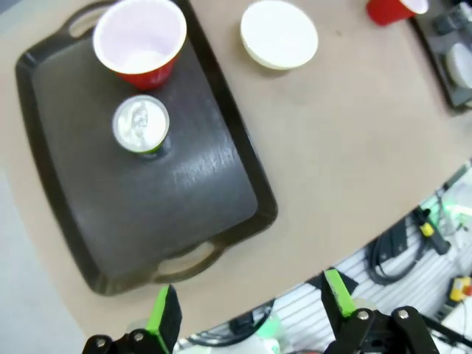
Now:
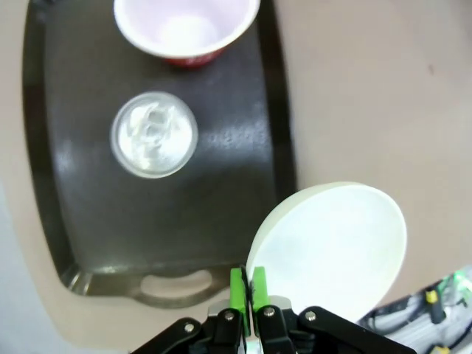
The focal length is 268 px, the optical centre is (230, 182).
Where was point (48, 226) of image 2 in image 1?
[69, 240]
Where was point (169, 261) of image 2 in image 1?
[176, 240]
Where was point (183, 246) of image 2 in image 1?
[183, 225]
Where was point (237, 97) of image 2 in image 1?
[192, 100]
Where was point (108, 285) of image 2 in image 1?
[131, 277]
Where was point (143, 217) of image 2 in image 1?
[145, 209]
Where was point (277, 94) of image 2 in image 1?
[221, 89]
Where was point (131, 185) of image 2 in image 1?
[130, 186]
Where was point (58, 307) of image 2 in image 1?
[92, 314]
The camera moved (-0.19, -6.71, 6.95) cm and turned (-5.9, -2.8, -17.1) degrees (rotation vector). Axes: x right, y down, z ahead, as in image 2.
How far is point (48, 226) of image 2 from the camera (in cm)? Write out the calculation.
Match in image 1: (69, 240)
Lens distortion: too large to triangulate
Estimated depth ~ 24.7 cm
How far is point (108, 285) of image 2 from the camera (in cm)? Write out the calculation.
Match in image 1: (131, 277)
Lens distortion: too large to triangulate
Estimated depth ~ 27.0 cm
